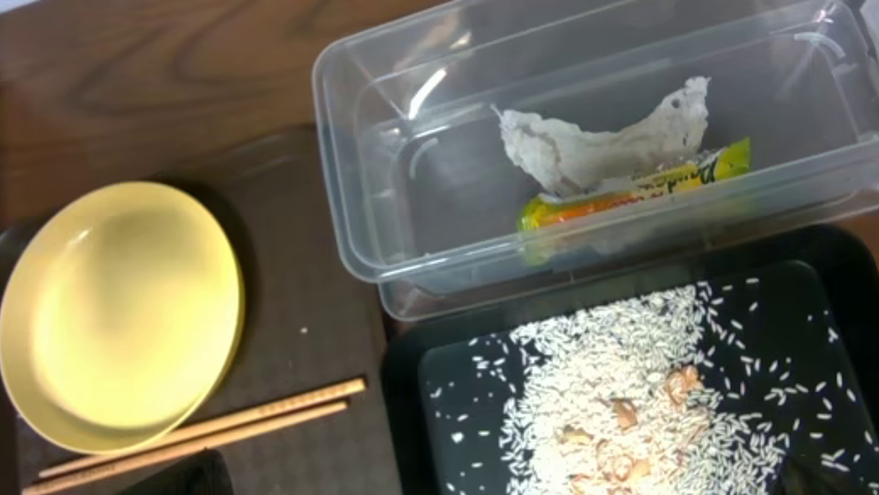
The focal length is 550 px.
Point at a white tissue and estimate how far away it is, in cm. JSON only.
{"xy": [568, 157], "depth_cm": 33.0}
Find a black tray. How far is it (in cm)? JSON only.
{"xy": [820, 252], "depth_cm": 31.0}
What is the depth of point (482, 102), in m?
0.366
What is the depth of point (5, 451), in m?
0.379
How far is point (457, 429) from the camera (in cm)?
34.0
